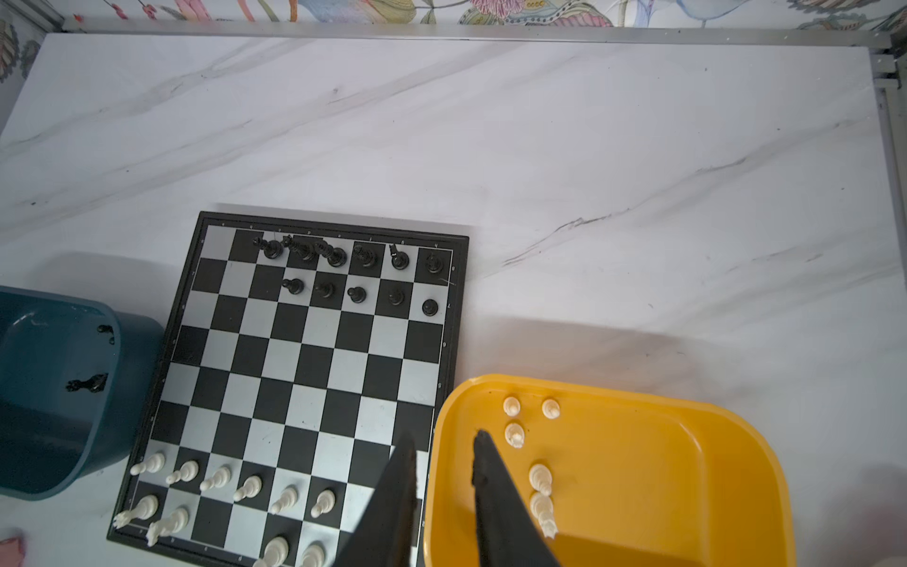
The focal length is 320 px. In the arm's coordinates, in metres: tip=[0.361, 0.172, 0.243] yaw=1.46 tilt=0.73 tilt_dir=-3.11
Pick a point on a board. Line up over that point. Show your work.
Board: pixel (294, 382)
Spot straight below the gripper: (463, 392)
Error right in the picture ≈ -0.169 m
Error up in the picture ≈ 0.002 m
Picture right, in the arm's axes = (cos(yaw), sin(yaw)) = (cos(1.46), sin(1.46)) = (0.111, 0.994)
Picture up, in the arm's axes = (-sin(yaw), cos(yaw)) = (-0.994, 0.111)
Move = error right * picture right + error up * picture up = -0.169 * (0.111, 0.994) + 0.002 * (-0.994, 0.111) = (-0.021, -0.168) m
Target = tip + move = (0.361, 0.172) + (-0.021, -0.168) = (0.340, 0.004) m
Length of the move = sqrt((-0.021)^2 + (-0.168)^2) = 0.169 m
Already lined up (within 0.02 m)? 0.169 >= 0.02, so no
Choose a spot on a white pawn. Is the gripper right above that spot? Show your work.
White pawn: pixel (146, 506)
Spot straight below the gripper: (463, 392)
Error right in the picture ≈ -0.300 m
Error up in the picture ≈ -0.103 m
Picture right, in the arm's axes = (cos(yaw), sin(yaw)) = (cos(1.46), sin(1.46)) = (0.111, 0.994)
Picture up, in the arm's axes = (-sin(yaw), cos(yaw)) = (-0.994, 0.111)
Move = error right * picture right + error up * picture up = -0.300 * (0.111, 0.994) + (-0.103) * (-0.994, 0.111) = (0.069, -0.310) m
Target = tip + move = (0.361, 0.172) + (0.069, -0.310) = (0.430, -0.138) m
Length of the move = sqrt(0.069^2 + (-0.310)^2) = 0.318 m
Lined up (within 0.02 m)? 0.318 >= 0.02, so no
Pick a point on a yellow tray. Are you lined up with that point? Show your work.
Yellow tray: pixel (669, 491)
Spot straight below the gripper: (463, 392)
Error right in the picture ≈ 0.174 m
Error up in the picture ≈ -0.080 m
Picture right, in the arm's axes = (cos(yaw), sin(yaw)) = (cos(1.46), sin(1.46)) = (0.111, 0.994)
Picture up, in the arm's axes = (-sin(yaw), cos(yaw)) = (-0.994, 0.111)
Move = error right * picture right + error up * picture up = 0.174 * (0.111, 0.994) + (-0.080) * (-0.994, 0.111) = (0.099, 0.164) m
Target = tip + move = (0.361, 0.172) + (0.099, 0.164) = (0.460, 0.336) m
Length of the move = sqrt(0.099^2 + 0.164^2) = 0.192 m
Lined up (within 0.02 m)? 0.192 >= 0.02, so no
